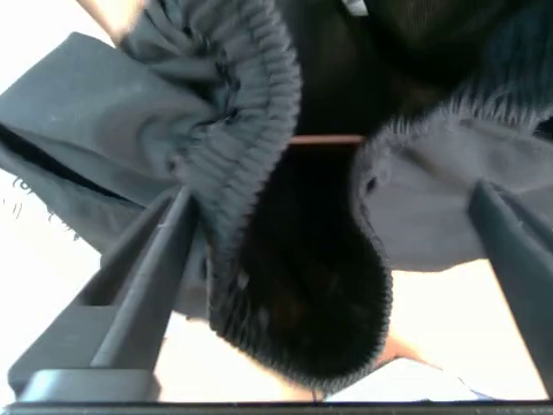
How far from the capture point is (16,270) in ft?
1.326

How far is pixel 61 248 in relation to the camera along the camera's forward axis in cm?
54.6

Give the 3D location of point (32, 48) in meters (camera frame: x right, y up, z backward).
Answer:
(-0.289, 0.189, -0.471)

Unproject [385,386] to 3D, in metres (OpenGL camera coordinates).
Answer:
(0.254, -0.415, -0.839)

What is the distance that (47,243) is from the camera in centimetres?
51.4

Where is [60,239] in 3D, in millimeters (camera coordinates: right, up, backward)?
(-295, -44, -541)

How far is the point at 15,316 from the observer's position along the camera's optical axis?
1.291ft

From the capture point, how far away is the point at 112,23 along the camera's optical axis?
0.564 meters

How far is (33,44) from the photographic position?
47.2 centimetres

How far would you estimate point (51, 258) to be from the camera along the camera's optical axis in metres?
0.494

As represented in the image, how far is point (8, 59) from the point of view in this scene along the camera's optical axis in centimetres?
43.9

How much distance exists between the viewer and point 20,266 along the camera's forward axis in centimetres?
41.1
